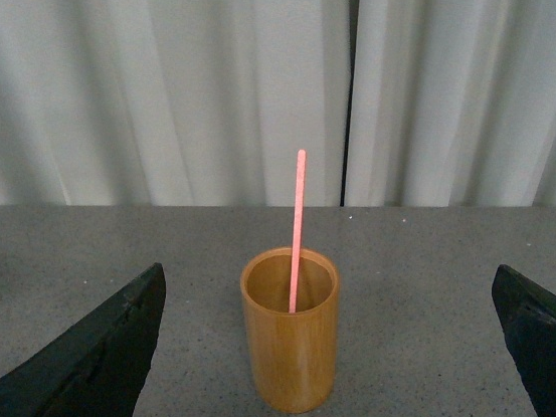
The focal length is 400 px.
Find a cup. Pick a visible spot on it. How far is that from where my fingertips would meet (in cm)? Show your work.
Where the fingertips would meet: pixel (319, 275), depth ~ 10.0 cm
Cup: pixel (293, 346), depth ~ 30.6 cm
Ahead = object depth - fingertip depth = 30.6 - 10.0 = 20.6 cm
Right of the fingertips ~ -0.4 cm
Down from the fingertips ~ 10.0 cm
Straight-line distance = sqrt(ahead**2 + right**2 + down**2) = sqrt(20.6**2 + (-0.4)**2 + 10.0**2) = 22.9 cm
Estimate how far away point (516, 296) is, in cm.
9.0
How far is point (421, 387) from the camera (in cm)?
37.5
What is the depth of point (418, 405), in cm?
36.0
